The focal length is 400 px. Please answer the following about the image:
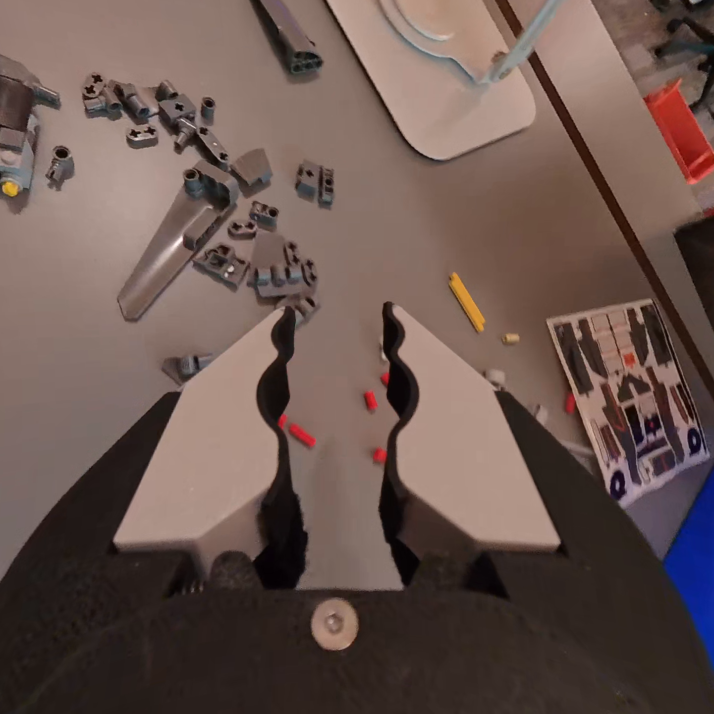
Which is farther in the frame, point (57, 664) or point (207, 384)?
point (207, 384)

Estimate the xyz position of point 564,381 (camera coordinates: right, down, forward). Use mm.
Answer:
(156, 18, 311)

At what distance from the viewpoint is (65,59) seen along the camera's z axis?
18.4 cm

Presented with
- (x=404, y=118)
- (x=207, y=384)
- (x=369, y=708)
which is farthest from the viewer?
(x=404, y=118)

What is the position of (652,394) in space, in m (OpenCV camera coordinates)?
(0.253, 0.031, 0.357)

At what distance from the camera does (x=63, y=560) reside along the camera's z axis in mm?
58

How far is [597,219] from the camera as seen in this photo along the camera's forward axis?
37.5cm

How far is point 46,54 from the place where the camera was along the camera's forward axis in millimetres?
180

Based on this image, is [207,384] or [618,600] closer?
[618,600]

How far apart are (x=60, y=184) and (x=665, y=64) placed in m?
3.474

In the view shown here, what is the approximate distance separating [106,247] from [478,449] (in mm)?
185

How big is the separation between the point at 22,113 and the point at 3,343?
0.097m

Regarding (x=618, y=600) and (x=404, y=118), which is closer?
(x=618, y=600)

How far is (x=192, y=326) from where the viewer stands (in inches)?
7.51

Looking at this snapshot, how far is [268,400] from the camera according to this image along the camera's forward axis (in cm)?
9.7

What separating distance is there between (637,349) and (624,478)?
0.118m

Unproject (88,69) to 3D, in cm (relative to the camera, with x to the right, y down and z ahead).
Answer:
(-13.4, -14.3, 18.8)

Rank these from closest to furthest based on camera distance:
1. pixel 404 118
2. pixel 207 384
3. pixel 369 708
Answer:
pixel 369 708, pixel 207 384, pixel 404 118

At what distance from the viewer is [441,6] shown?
0.309 metres

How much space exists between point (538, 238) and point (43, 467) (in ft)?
1.156

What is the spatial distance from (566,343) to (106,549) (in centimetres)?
32.9

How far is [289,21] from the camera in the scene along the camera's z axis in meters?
0.240

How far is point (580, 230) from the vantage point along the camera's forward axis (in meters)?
0.358
